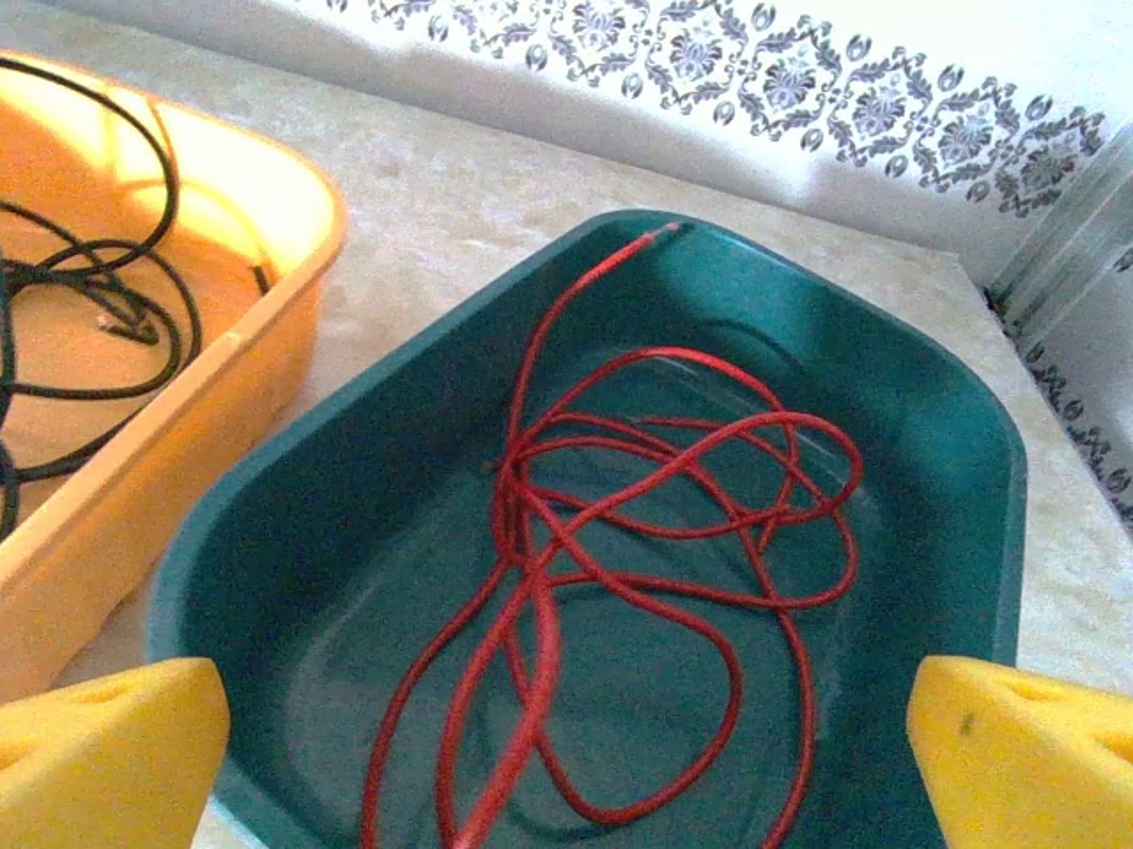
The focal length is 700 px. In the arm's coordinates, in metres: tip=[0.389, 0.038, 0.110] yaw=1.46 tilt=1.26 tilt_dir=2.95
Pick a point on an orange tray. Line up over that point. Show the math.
Orange tray: at (268, 354)
Going straight down, the gripper lands: below the picture
Offset right in the picture ≈ -0.073 m
Offset up in the picture ≈ 0.111 m
Picture right, in the arm's axes = (cos(yaw), sin(yaw)) = (cos(1.46), sin(1.46)) = (0.111, 0.994)
Picture up, in the arm's axes = (-sin(yaw), cos(yaw)) = (-0.994, 0.111)
Move = offset right × picture right + offset up × picture up = -0.073 × (0.111, 0.994) + 0.111 × (-0.994, 0.111) = (-0.118, -0.060) m
Goal = tip + move = (0.389, 0.038) + (-0.118, -0.060) = (0.271, -0.022) m
Distance to move = √((-0.118)² + (-0.060)²) = 0.132 m
Already lined up (within 0.02 m)? 0.132 ≥ 0.02, so no
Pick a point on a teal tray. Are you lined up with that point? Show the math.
Teal tray: at (965, 460)
Going straight down, the gripper lands: below the picture
Offset right in the picture ≈ 0.152 m
Offset up in the picture ≈ 0.119 m
Picture right, in the arm's axes = (cos(yaw), sin(yaw)) = (cos(1.46), sin(1.46)) = (0.111, 0.994)
Picture up, in the arm's axes = (-sin(yaw), cos(yaw)) = (-0.994, 0.111)
Move = offset right × picture right + offset up × picture up = 0.152 × (0.111, 0.994) + 0.119 × (-0.994, 0.111) = (-0.101, 0.164) m
Goal = tip + move = (0.389, 0.038) + (-0.101, 0.164) = (0.288, 0.202) m
Distance to move = √((-0.101)² + 0.164²) = 0.193 m
Lined up (within 0.02 m)? 0.193 ≥ 0.02, so no
